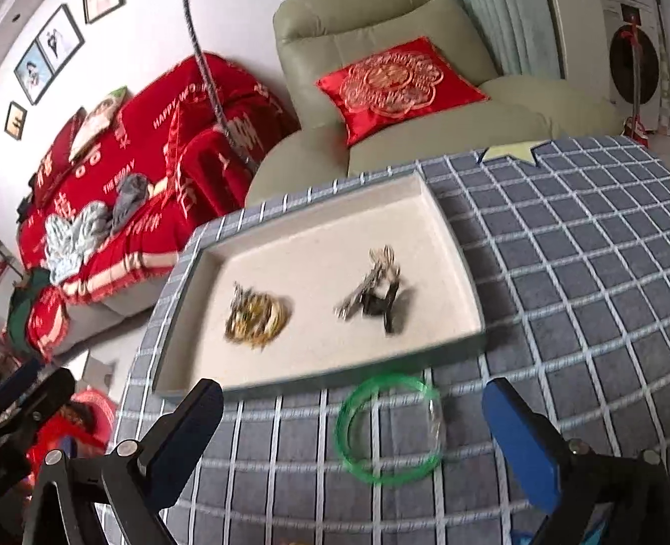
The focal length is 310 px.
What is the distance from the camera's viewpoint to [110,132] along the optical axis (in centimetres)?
123.0

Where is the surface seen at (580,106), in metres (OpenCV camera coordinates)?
(0.571, -0.414, 0.479)

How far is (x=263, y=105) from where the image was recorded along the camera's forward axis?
1221 millimetres

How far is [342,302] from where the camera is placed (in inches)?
10.09

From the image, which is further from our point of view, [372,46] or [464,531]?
[372,46]

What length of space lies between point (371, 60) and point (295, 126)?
70.3cm

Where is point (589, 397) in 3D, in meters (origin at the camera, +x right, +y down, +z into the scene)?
(0.162, 0.077, 0.135)

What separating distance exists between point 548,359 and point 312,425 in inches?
6.87

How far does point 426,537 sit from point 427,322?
6.07 inches

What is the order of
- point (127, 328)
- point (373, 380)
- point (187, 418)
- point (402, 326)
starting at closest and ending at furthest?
point (187, 418) < point (373, 380) < point (402, 326) < point (127, 328)

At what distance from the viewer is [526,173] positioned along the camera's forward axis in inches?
11.75

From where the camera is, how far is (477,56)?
84.5cm

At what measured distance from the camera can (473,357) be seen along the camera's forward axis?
7.48 inches

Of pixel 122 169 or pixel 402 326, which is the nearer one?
pixel 402 326

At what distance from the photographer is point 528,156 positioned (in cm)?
31.9

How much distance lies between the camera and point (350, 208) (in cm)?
34.7

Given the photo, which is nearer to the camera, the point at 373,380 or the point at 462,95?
the point at 373,380

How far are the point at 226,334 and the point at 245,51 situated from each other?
5.144ft

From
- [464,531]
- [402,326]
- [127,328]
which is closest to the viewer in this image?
[464,531]

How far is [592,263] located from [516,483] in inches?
7.36

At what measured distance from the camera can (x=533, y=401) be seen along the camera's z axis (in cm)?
15.3

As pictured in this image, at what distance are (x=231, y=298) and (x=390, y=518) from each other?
0.273 metres

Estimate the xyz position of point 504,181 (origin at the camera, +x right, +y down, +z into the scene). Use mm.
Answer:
(190, -107, 303)
